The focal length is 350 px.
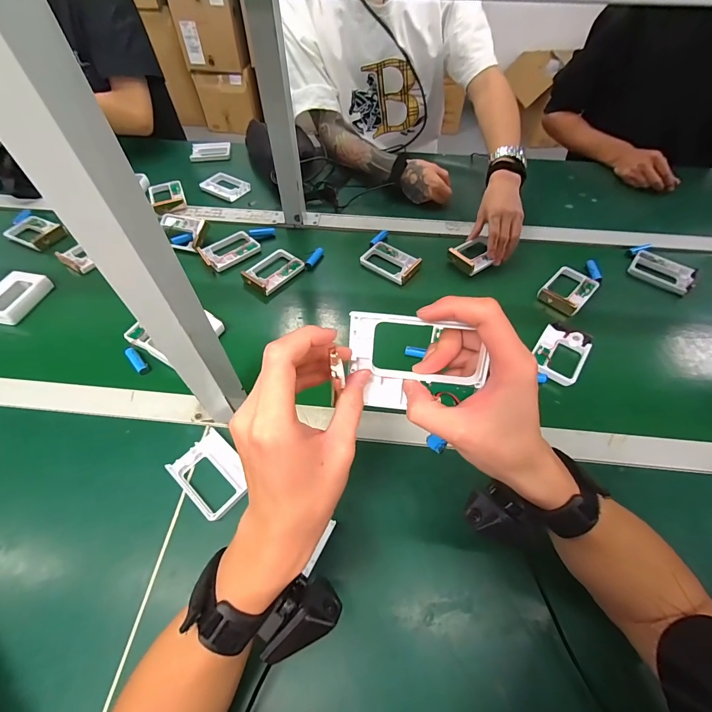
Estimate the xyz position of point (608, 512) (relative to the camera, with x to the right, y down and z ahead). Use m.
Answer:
(0.199, 0.124, 0.276)

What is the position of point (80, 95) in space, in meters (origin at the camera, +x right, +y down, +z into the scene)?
(-0.144, -0.137, 0.183)

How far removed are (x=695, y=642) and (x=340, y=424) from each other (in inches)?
12.96

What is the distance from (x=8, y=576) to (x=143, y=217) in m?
0.424

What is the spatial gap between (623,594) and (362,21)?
1.039 meters

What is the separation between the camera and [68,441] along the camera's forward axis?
1.457 ft

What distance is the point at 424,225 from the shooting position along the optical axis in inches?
28.49

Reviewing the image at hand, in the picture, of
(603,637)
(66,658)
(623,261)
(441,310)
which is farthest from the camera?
(623,261)

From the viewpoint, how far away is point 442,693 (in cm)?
32.1

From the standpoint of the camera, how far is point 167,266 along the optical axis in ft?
0.883

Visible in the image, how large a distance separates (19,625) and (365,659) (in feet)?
1.158

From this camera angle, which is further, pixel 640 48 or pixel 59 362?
pixel 640 48

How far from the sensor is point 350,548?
0.387 metres

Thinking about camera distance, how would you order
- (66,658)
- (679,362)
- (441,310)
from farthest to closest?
1. (679,362)
2. (66,658)
3. (441,310)

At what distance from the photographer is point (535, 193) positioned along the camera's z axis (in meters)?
0.870

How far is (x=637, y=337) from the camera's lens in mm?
655

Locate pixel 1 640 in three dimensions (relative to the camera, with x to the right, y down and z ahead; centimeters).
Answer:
(-34.9, 28.1, 34.5)

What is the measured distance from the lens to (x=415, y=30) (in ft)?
2.488

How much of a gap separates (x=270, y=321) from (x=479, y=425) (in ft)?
1.465

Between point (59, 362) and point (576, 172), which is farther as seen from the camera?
point (576, 172)

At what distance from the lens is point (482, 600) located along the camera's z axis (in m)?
0.355

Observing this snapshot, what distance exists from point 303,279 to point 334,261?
72 millimetres

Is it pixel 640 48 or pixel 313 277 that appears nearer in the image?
pixel 313 277
